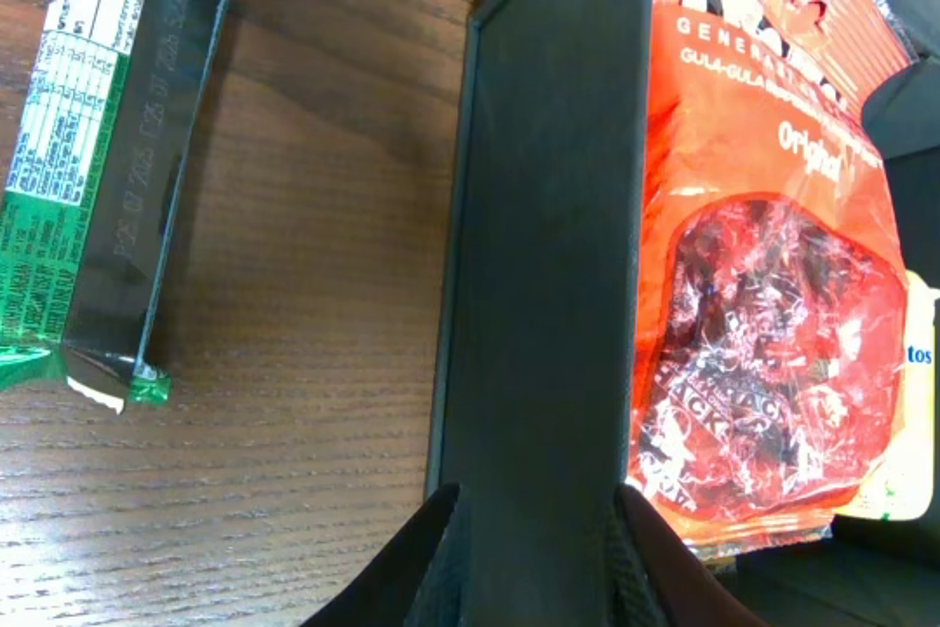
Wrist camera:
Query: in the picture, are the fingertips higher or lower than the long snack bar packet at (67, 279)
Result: lower
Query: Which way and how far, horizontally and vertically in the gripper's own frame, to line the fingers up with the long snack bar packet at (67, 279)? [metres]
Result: 0.091 metres to the left / 0.030 metres up
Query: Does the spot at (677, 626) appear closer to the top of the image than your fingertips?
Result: no
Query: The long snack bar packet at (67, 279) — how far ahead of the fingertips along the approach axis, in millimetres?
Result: 31 millimetres
